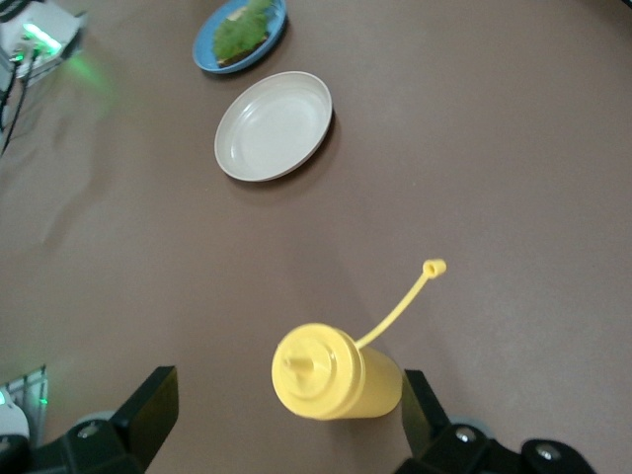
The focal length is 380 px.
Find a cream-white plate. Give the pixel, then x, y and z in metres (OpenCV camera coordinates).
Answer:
(274, 125), at (-0.069, -0.175, 0.594)

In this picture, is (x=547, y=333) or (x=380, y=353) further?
(x=380, y=353)

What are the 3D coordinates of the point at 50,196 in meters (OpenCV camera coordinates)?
(-0.548, -0.087, 0.776)

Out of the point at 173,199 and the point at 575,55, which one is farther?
the point at 173,199

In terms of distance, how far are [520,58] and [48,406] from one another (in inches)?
31.86

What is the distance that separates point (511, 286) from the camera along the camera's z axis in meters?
0.381

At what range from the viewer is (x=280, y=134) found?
58.0cm

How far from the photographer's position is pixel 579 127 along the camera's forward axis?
0.417 meters

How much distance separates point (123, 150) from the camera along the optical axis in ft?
2.422

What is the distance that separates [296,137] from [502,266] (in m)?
0.332

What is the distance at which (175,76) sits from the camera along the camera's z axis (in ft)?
2.533

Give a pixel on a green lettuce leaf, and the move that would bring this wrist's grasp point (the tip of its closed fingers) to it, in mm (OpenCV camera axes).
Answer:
[243,30], offset (-124, -436, 521)

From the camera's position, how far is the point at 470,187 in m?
0.439

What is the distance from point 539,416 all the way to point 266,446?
272 millimetres

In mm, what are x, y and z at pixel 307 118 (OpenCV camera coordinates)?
(-16, -180, 571)

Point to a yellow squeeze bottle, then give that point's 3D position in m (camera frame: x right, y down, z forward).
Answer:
(336,373), at (0.012, 0.087, 0.246)

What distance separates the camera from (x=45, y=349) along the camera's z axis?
603mm

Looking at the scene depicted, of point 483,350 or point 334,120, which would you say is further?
point 334,120

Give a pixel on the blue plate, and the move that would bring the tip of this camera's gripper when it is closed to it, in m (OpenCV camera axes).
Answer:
(204, 61), offset (-0.204, -0.395, 0.556)

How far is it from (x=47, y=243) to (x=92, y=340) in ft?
0.867

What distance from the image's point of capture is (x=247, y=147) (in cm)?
59.8
